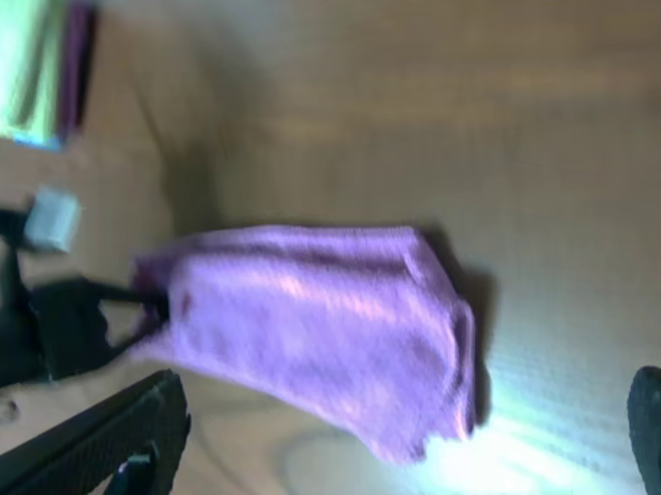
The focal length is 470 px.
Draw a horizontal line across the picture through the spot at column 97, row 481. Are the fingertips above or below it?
above
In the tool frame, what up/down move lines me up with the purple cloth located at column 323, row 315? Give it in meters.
down 0.097 metres
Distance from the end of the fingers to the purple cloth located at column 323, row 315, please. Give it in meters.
0.204 metres
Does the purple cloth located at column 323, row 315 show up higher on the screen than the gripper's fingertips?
yes
